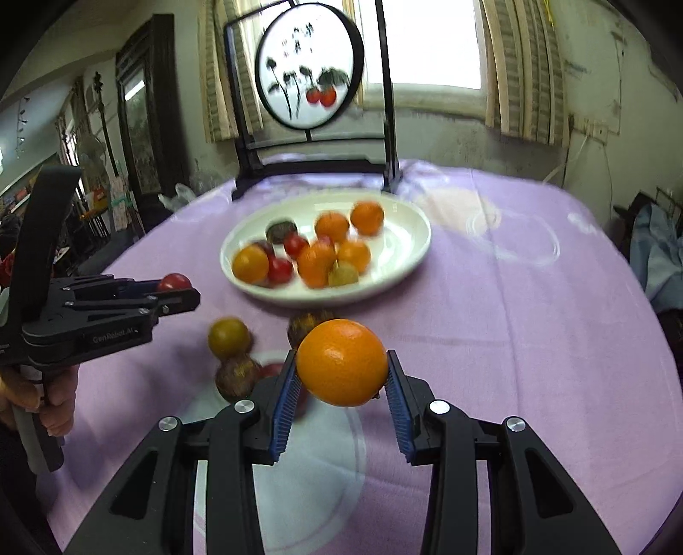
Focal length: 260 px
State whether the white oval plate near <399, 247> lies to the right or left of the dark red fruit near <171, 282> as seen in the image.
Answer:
right
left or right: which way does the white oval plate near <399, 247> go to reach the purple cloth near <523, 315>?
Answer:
right
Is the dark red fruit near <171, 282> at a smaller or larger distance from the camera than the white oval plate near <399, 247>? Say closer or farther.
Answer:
closer
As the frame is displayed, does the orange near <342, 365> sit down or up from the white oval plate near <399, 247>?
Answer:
down
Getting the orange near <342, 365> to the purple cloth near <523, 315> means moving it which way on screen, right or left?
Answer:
right
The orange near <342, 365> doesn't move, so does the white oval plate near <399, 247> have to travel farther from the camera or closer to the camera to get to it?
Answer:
closer
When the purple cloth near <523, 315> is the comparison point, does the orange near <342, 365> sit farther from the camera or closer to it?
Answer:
closer
